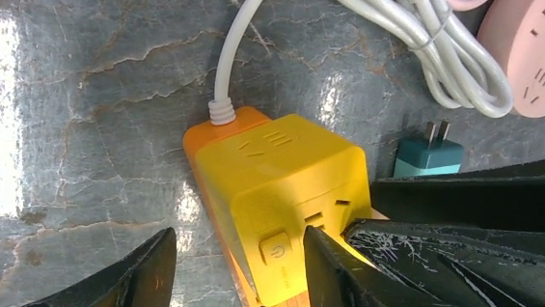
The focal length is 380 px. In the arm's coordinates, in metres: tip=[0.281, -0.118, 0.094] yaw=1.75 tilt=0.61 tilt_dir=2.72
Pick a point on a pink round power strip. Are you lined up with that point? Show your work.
Pink round power strip: pixel (513, 29)
Spot straight below the gripper: (239, 237)
Offset right in the picture ~ 0.210 m
Offset up in the picture ~ 0.078 m
Picture right, in the arm's axes = (cos(yaw), sin(yaw)) = (cos(1.75), sin(1.75)) = (-0.178, 0.984)
Picture up, in the arm's axes = (-sin(yaw), cos(yaw)) = (-0.984, -0.178)
Move = offset right * picture right + offset up * picture up = 0.210 * (-0.178, 0.984) + 0.078 * (-0.984, -0.178) = (-0.114, 0.193) m
Target = tip + move = (0.281, -0.118) + (-0.114, 0.193) = (0.167, 0.075) m
Length of the move = sqrt((-0.114)**2 + 0.193**2) = 0.224 m
Lined up (within 0.02 m)? 0.224 >= 0.02, so no
